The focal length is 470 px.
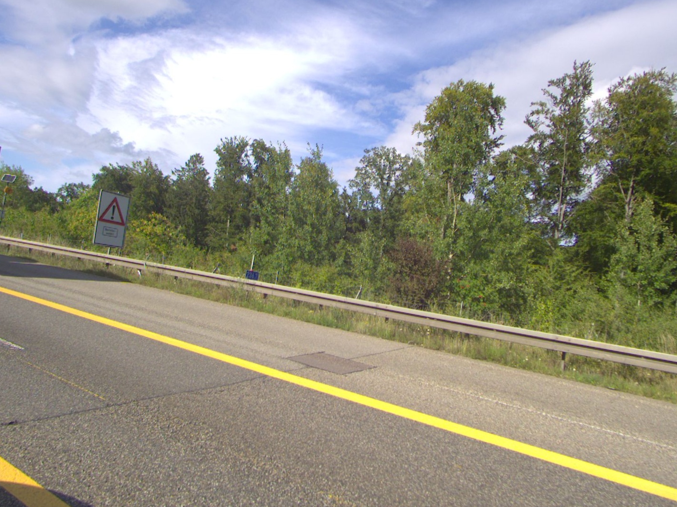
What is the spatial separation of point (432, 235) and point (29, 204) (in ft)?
231

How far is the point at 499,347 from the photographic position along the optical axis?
386 inches

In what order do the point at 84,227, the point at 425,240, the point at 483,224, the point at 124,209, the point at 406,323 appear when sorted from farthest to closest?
the point at 84,227 → the point at 483,224 → the point at 425,240 → the point at 124,209 → the point at 406,323

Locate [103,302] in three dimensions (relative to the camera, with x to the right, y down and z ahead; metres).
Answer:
(-5.27, 1.05, 10.43)

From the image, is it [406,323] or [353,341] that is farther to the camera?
[406,323]

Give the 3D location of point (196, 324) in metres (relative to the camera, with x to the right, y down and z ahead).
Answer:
(-2.83, 1.35, 9.24)

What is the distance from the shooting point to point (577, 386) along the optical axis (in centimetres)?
801

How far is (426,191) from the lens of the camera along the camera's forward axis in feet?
72.6

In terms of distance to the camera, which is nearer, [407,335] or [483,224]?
[407,335]

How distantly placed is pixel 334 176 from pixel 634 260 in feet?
56.5

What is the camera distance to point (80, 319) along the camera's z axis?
8.06 meters

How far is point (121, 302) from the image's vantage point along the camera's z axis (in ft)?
35.5

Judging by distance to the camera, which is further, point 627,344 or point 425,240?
point 425,240

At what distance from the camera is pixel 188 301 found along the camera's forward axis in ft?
41.4

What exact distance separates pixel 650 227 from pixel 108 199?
21.1 metres

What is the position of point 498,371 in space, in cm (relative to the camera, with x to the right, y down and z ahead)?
(289, 205, 842)

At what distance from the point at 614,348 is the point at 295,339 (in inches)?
235

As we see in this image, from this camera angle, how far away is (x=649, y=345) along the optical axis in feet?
34.1

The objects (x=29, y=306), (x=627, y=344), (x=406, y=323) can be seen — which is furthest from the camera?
(x=406, y=323)

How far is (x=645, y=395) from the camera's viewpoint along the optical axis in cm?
813

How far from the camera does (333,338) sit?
9.73 meters

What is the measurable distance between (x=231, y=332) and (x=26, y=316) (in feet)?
11.0

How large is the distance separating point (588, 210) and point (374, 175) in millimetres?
32815
